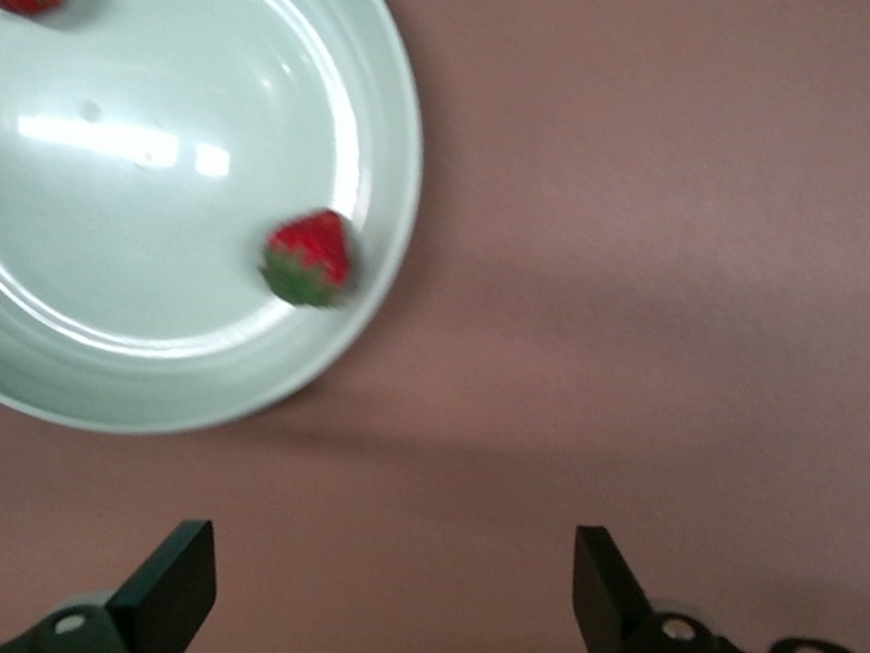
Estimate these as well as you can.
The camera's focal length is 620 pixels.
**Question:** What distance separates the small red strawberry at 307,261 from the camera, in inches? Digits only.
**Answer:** 8.2

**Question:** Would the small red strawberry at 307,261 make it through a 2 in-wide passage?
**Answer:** yes

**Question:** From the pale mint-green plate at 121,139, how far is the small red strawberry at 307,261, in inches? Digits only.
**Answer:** 3.4

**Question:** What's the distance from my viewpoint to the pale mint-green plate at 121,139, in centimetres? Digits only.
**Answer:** 22.3

